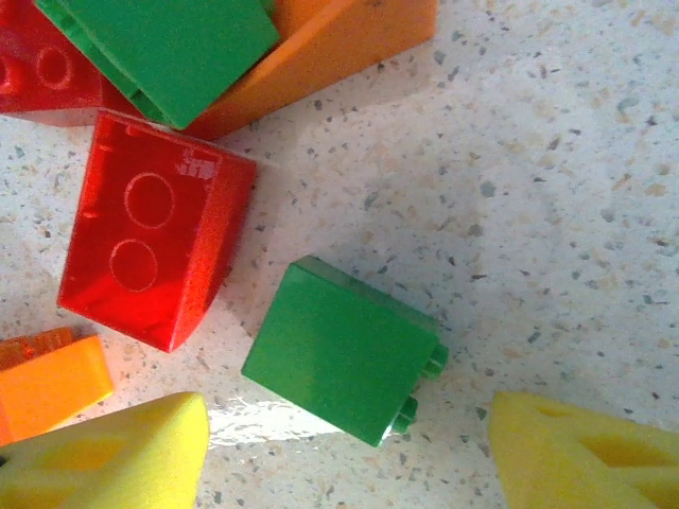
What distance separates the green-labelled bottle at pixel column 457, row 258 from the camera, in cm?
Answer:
Not in view
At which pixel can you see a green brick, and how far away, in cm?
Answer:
column 337, row 363, 9.8 centimeters
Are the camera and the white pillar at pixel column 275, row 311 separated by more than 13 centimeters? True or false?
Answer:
Can't see any white pillar
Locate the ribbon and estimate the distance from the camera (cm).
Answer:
Can't see any ribbon
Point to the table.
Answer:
column 552, row 159
